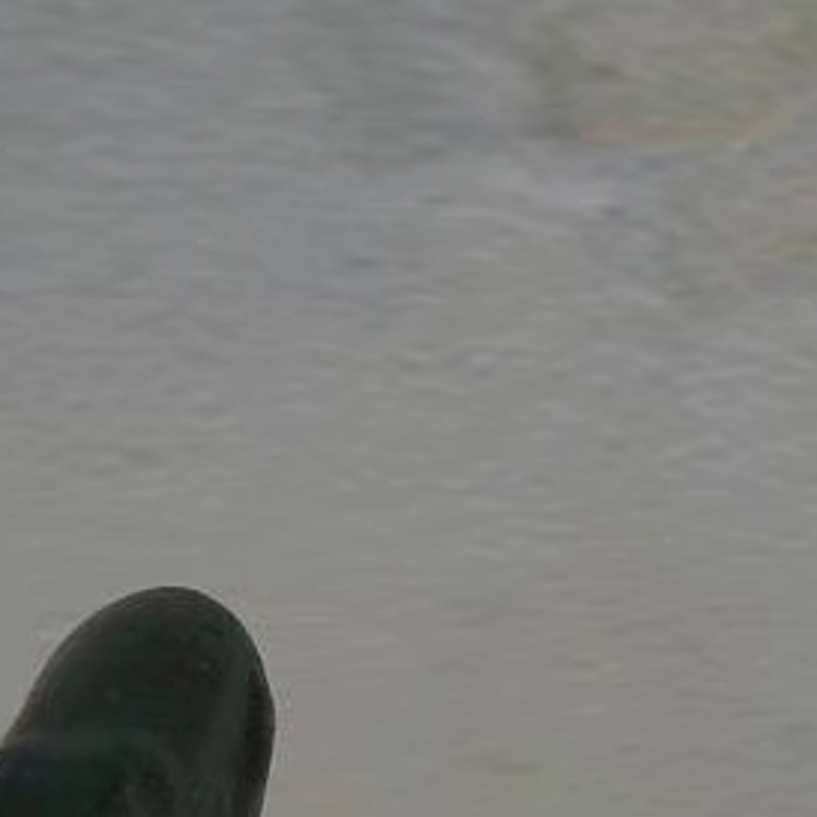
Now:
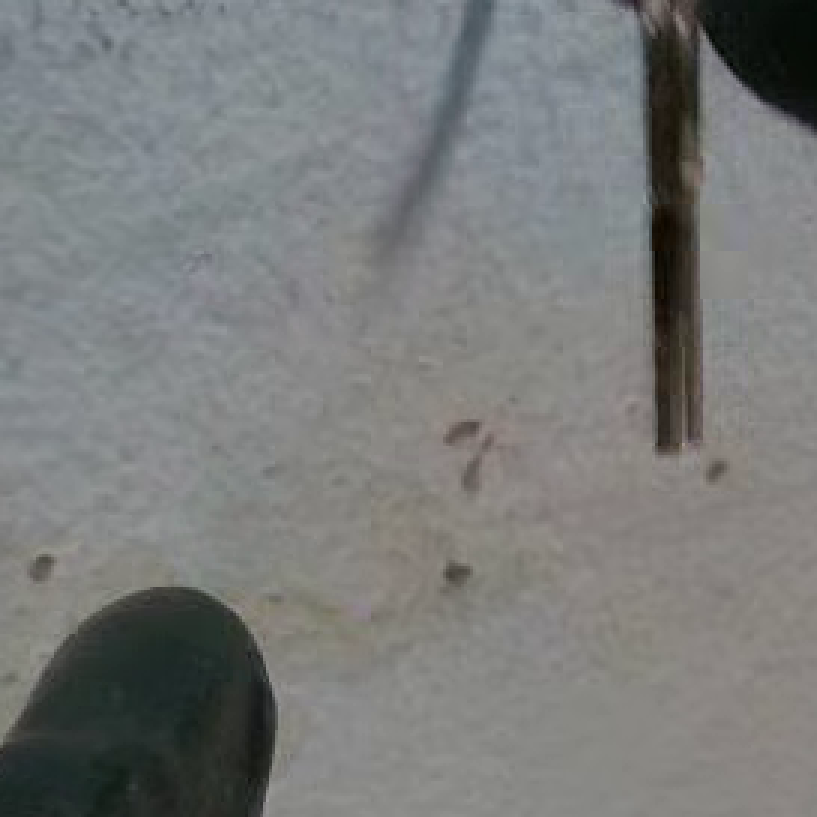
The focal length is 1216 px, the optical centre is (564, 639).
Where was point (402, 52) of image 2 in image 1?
out of view
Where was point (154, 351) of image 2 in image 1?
out of view
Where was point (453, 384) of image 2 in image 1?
out of view
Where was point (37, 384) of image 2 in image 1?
out of view
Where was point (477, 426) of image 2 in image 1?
out of view
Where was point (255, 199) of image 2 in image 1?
out of view
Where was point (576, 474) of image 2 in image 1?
out of view
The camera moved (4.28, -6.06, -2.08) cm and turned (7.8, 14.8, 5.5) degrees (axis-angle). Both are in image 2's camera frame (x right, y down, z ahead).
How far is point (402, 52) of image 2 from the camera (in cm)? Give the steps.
In image 1: out of view, so can't triangulate
Depth ≈ 17.4 cm
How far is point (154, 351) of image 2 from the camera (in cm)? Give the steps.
In image 1: out of view, so can't triangulate
Depth ≈ 17.8 cm
